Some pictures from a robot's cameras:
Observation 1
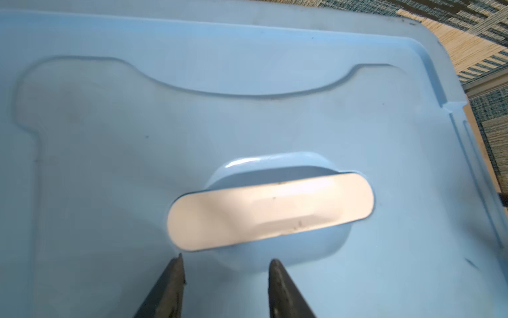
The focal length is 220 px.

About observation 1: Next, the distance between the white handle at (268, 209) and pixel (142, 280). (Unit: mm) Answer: 66mm
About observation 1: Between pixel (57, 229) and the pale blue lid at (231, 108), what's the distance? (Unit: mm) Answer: 95mm
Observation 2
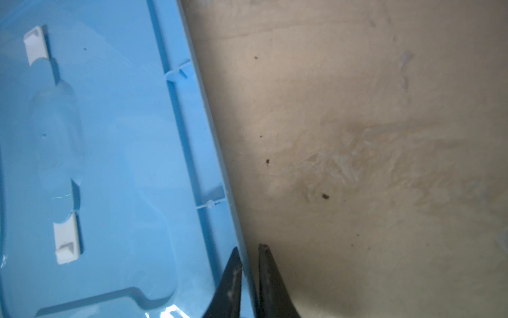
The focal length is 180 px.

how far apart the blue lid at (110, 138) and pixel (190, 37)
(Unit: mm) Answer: 78mm
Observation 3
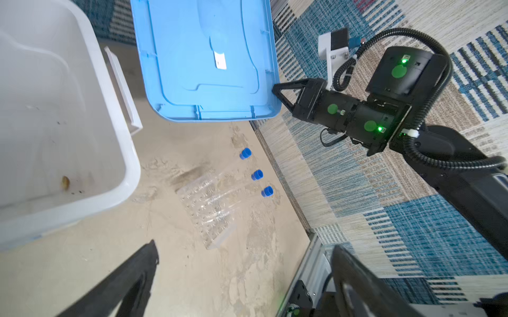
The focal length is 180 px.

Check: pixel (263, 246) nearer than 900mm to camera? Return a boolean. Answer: true
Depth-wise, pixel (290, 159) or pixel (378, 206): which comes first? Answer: pixel (378, 206)
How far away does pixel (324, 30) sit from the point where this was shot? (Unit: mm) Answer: 536mm
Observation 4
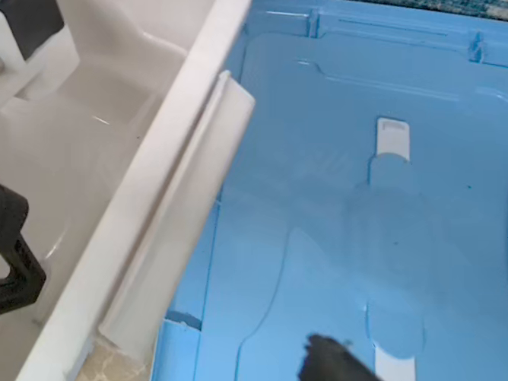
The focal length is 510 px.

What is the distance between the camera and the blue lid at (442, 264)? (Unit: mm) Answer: 369mm
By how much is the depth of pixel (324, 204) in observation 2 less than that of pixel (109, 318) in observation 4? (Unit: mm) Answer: 67mm
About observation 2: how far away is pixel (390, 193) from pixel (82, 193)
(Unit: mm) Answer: 181mm
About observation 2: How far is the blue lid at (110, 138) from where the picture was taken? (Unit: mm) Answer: 115mm
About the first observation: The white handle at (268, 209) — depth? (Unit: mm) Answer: 121mm
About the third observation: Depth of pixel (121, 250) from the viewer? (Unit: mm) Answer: 277mm
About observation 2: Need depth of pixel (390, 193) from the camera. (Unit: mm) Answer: 87mm
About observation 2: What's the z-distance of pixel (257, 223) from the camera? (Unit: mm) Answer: 100mm
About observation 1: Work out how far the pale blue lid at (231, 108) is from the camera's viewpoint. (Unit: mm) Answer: 123mm
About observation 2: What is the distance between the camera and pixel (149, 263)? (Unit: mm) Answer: 106mm
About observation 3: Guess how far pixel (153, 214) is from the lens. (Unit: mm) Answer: 328mm
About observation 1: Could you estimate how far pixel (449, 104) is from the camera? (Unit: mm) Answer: 179mm
